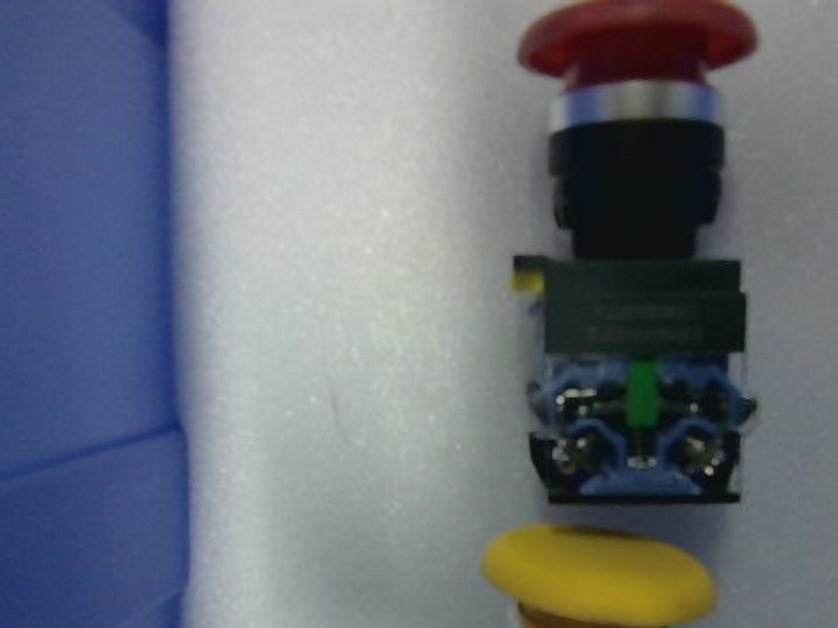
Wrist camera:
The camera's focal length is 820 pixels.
(1) What's the end-to-end length of the yellow button @ (570,572)?
A: 4.3 centimeters
B: 12.6 centimeters
C: 7.3 centimeters
Solution: A
